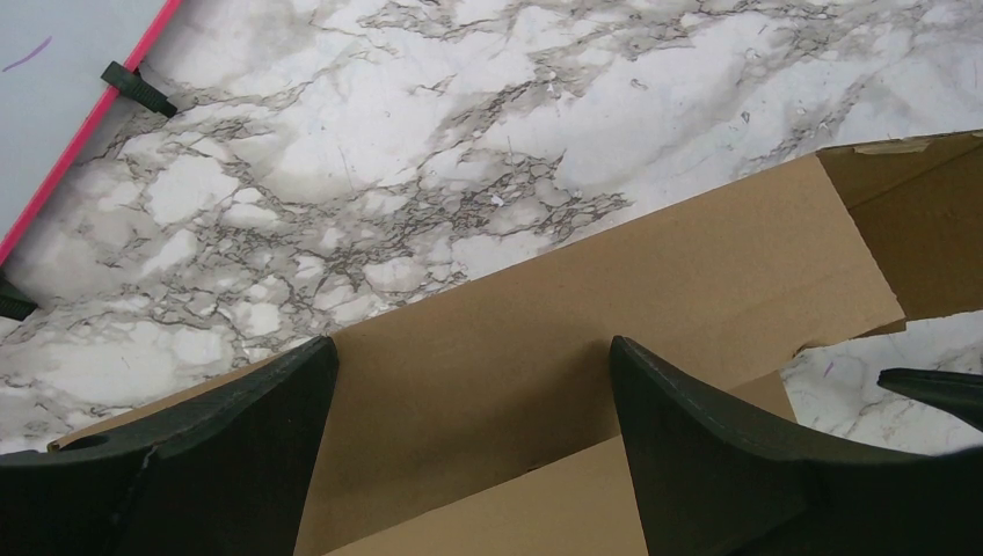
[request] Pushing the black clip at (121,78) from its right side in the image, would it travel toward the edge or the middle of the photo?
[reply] The edge
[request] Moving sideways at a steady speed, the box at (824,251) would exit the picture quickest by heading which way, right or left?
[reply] Right
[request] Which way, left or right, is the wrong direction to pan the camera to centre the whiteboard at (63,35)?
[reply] Right
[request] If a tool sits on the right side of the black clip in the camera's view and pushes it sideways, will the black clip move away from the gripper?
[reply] Yes
